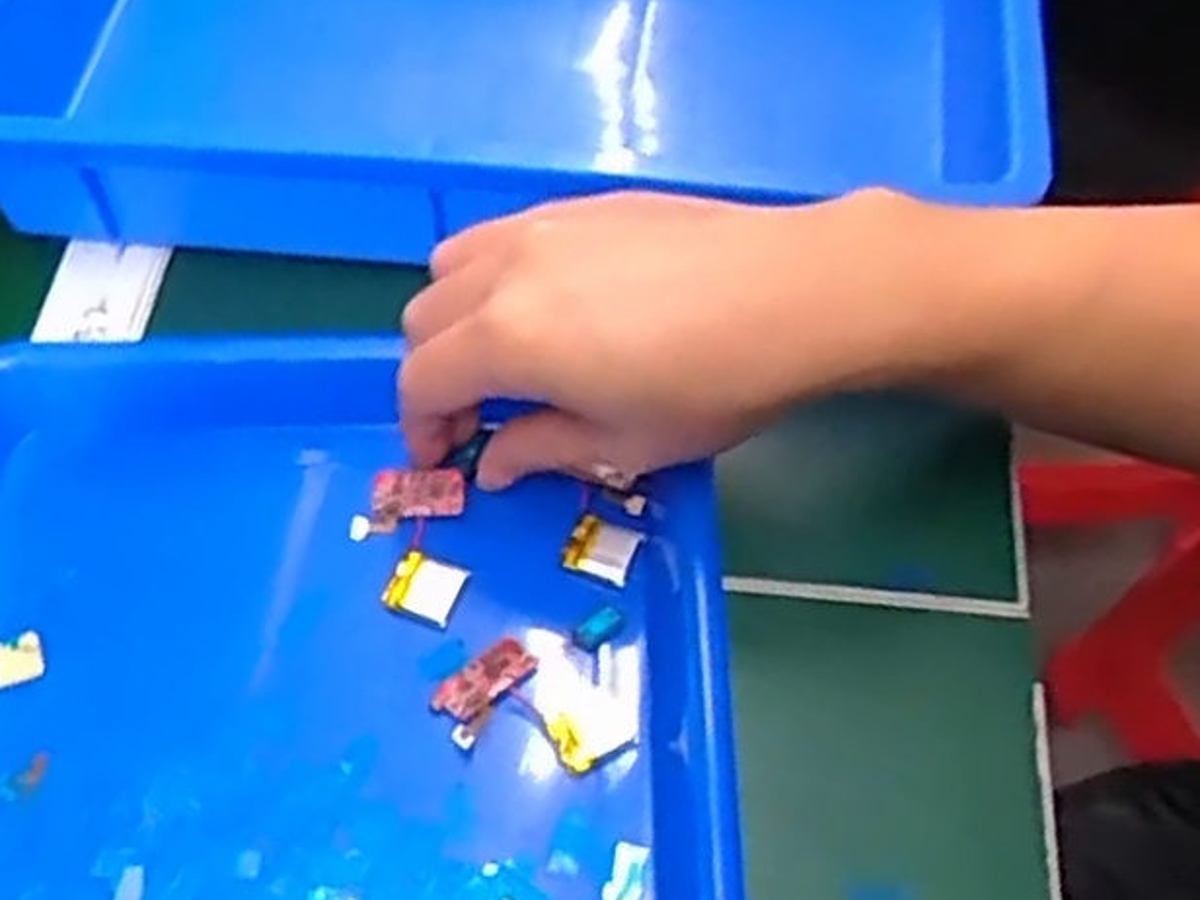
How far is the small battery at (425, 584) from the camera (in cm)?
39.1
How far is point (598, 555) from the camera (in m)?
0.389
